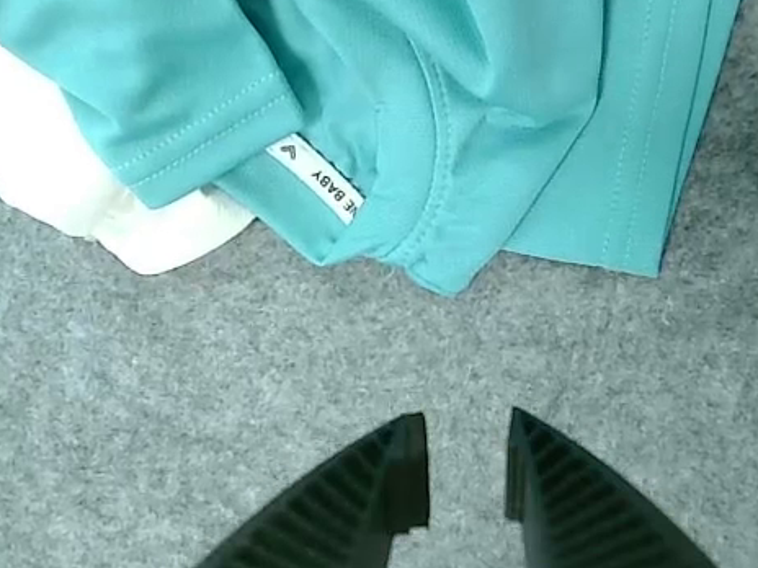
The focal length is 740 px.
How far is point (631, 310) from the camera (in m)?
0.234
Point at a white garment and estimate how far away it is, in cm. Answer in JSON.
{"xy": [38, 160], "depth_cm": 21.6}
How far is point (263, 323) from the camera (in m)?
0.255
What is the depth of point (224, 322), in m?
0.257
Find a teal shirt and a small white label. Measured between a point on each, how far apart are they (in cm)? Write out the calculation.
Teal shirt: at (502, 75), depth ≈ 19.9 cm
Small white label: at (293, 152), depth ≈ 23.1 cm
Difference across the image ≈ 6.6 cm
Depth difference = 23.1 - 19.9 = 3.2 cm
Distance = √(difference across the image² + depth difference²) = √(6.6² + 3.2²) = 7.3 cm
